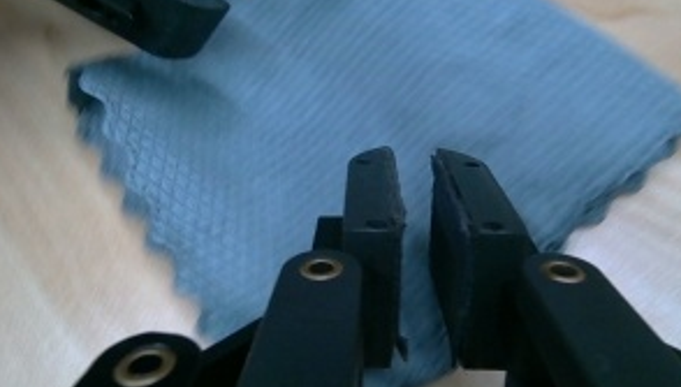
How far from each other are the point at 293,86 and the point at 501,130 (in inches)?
2.14

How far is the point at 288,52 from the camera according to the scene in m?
0.14

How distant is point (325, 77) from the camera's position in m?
0.13

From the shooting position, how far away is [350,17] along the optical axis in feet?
0.44

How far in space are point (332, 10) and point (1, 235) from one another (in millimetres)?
109

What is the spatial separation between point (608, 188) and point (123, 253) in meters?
0.12

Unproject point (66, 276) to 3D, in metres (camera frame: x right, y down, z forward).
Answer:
(-0.070, 0.021, 0.134)

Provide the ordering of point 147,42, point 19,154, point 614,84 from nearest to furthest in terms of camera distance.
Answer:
point 614,84 → point 147,42 → point 19,154

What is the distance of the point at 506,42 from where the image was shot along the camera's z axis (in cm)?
12.3

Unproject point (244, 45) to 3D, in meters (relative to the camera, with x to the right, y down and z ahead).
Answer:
(-0.027, -0.042, 0.143)

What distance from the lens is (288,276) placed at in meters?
0.07

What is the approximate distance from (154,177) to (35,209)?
0.05 metres

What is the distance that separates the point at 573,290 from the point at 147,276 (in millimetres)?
102

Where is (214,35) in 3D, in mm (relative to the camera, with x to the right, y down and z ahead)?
(-37, -46, 148)

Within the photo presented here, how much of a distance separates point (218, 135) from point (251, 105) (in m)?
0.01

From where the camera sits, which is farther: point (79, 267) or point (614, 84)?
point (79, 267)

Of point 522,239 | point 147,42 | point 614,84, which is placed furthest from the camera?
point 147,42

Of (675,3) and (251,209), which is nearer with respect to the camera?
(251,209)

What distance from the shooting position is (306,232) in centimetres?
11.0

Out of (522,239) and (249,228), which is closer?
(522,239)

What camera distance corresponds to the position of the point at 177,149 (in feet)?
0.41

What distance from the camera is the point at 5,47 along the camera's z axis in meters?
0.18

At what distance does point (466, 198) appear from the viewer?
3.11 inches
